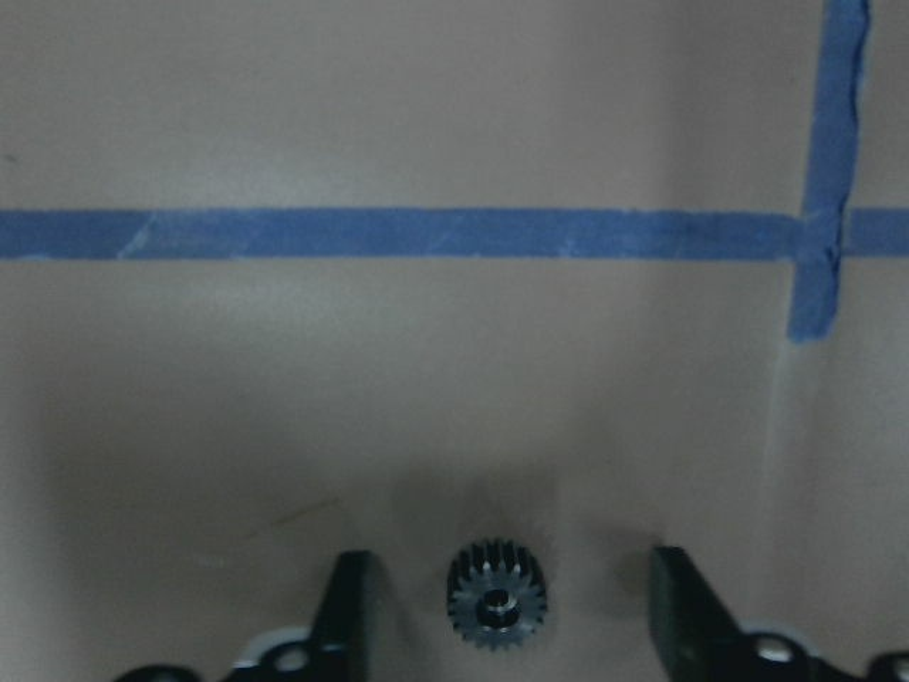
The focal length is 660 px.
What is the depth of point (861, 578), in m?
0.153
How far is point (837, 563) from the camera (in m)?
0.152
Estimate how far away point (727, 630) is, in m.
0.115
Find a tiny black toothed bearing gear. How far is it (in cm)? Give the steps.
Pixel: (497, 588)
Edge pixels: (497, 540), (497, 647)
Apparent size = 647 − 540 = 107 px
True size ≈ 2.3 cm
Depth = focal length × true size / apparent size = 660 × 2.3 / 107 = 14.2 cm
